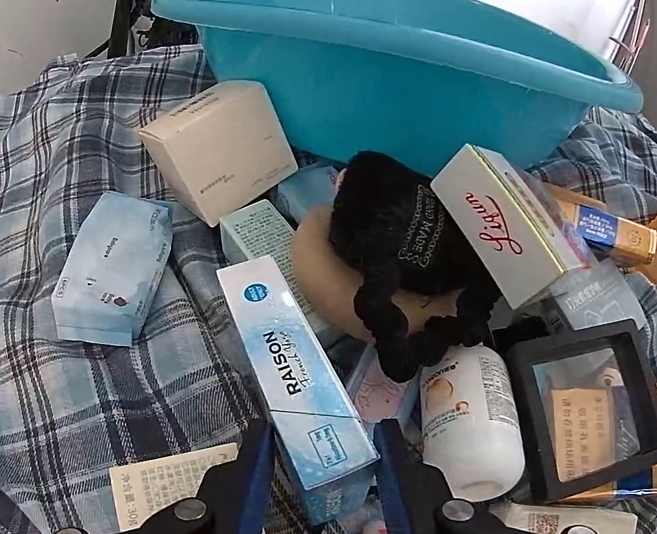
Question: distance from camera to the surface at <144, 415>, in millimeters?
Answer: About 158 mm

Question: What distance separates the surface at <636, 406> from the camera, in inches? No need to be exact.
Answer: About 6 in

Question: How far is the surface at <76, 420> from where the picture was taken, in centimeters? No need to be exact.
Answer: About 15 cm

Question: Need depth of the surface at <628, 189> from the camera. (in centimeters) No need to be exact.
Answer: About 25 cm

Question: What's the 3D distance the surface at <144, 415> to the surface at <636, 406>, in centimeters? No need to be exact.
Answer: About 22 cm

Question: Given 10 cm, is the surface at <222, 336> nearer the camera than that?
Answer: No

